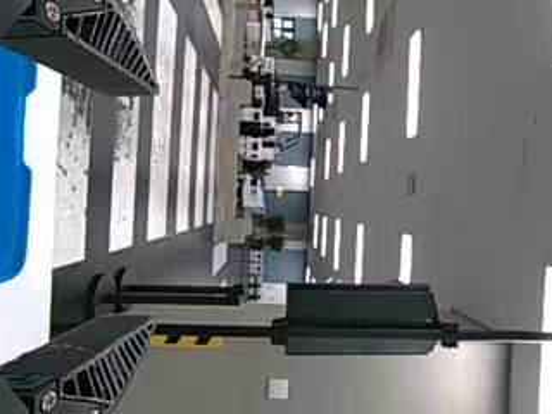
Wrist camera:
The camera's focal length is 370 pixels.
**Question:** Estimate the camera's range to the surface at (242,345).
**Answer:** The surface at (242,345) sits about 231.5 centimetres away.

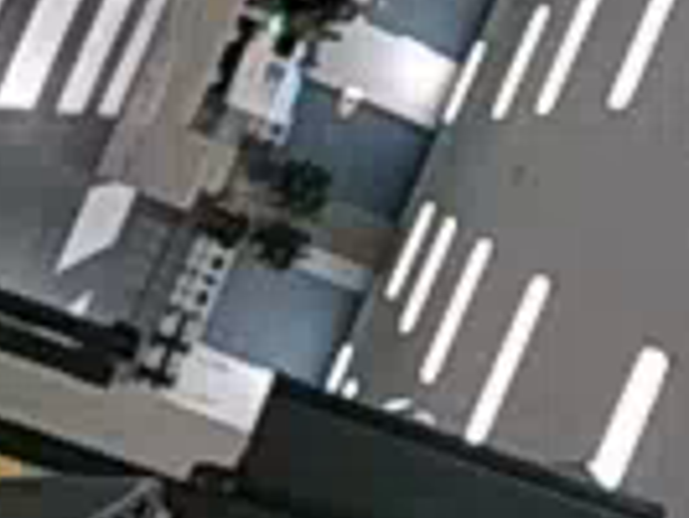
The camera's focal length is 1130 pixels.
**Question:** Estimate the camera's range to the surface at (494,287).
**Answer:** The surface at (494,287) sits about 760.9 centimetres away.

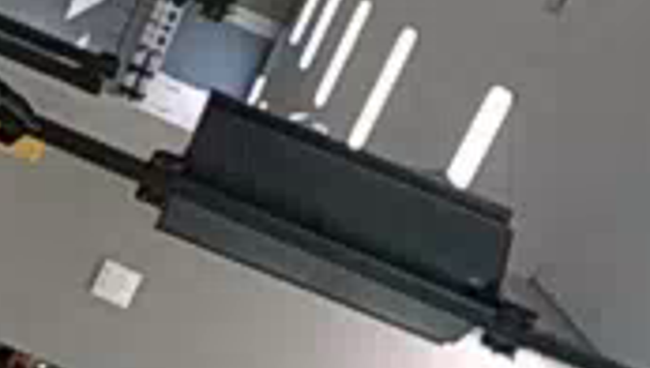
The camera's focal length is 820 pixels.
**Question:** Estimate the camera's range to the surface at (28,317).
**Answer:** The surface at (28,317) sits about 243.8 centimetres away.

